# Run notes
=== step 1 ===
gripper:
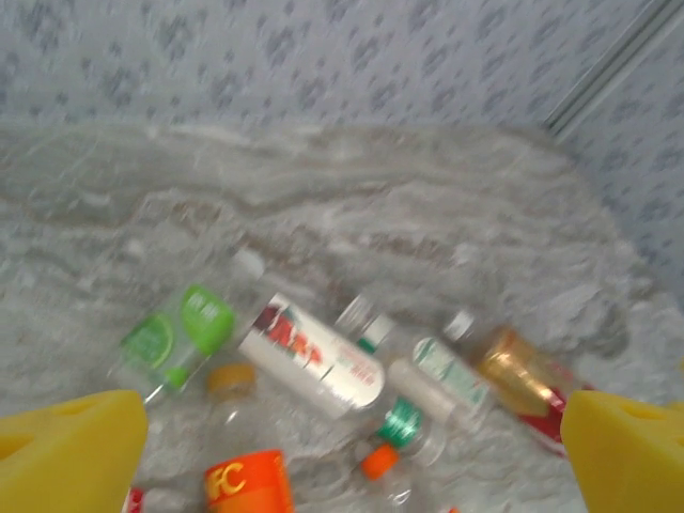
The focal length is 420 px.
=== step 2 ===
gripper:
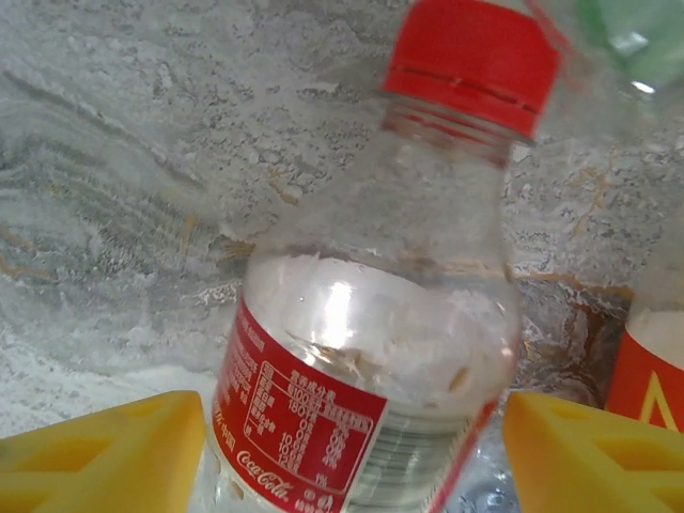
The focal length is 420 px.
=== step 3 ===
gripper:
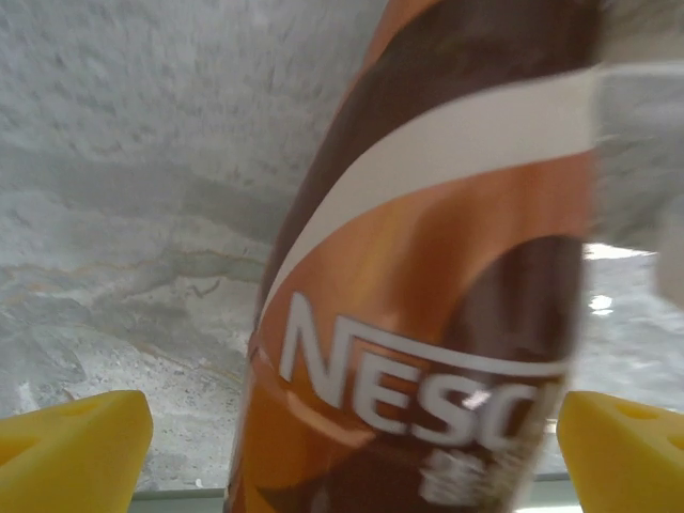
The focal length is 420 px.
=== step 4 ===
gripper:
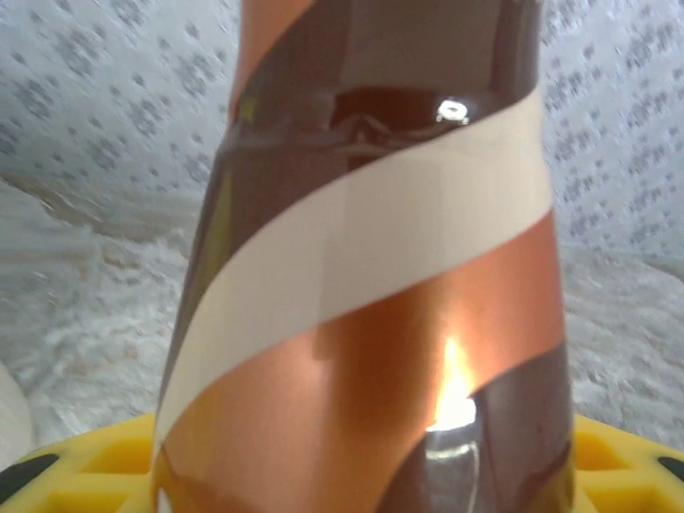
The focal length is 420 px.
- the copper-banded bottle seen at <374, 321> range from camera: 2.2 inches.
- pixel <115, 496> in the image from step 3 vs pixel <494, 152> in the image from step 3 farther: Pixel <115, 496> in the image from step 3.
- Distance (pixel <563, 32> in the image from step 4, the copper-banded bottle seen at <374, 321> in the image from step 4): 19.3 inches.
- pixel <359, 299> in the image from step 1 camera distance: 16.0 inches.
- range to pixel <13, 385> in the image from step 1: 12.5 inches.
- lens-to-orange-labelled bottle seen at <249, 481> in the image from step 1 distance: 11.2 inches.
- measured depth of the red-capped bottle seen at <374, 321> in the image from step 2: 2.9 inches.
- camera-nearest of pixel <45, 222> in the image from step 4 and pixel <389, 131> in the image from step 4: Pixel <389, 131> in the image from step 4.
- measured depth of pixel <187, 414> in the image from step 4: 2.4 inches.
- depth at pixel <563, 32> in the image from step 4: 16.7 inches.
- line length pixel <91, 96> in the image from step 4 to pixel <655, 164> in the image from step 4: 28.1 inches.
